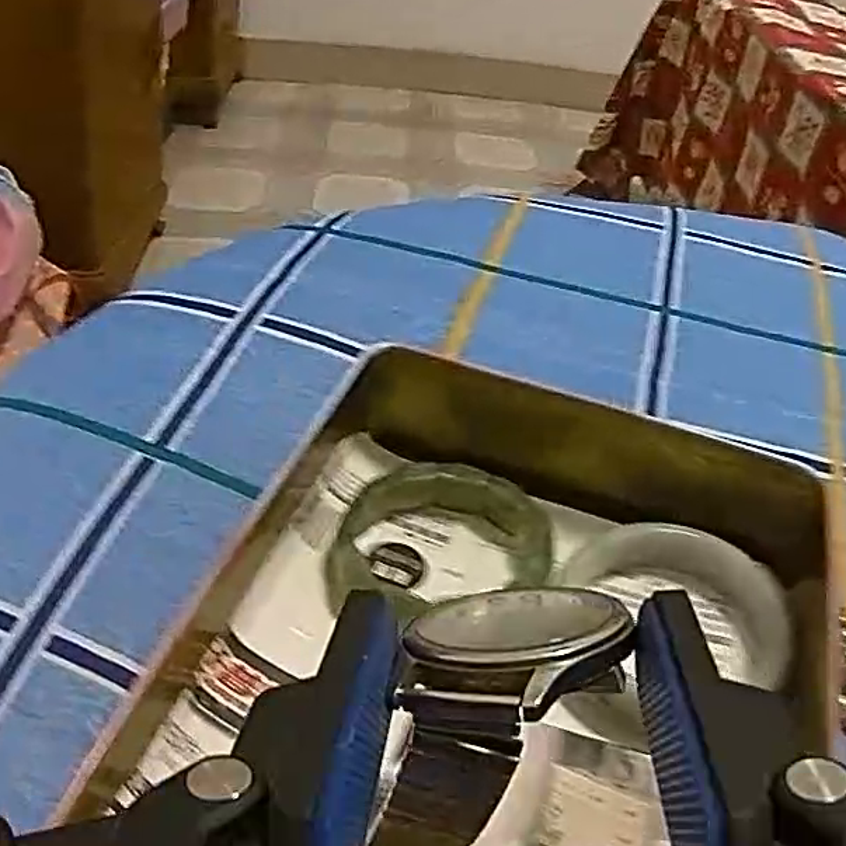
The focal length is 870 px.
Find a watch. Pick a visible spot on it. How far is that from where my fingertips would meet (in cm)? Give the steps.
Where the fingertips would meet: at (510, 619), depth ≈ 13.1 cm
Watch: at (490, 664), depth ≈ 11.5 cm
Forward = object depth - fingertip depth = 11.5 - 13.1 = -1.6 cm
Right of the fingertips ≈ -0.3 cm
Down from the fingertips ≈ 0.2 cm
Straight-line distance = √(forward² + right² + down²) = √((-1.6)² + (-0.3)² + 0.2²) = 1.6 cm
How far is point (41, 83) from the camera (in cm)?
96.7
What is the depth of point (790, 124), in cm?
89.6
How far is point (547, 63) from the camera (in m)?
2.226
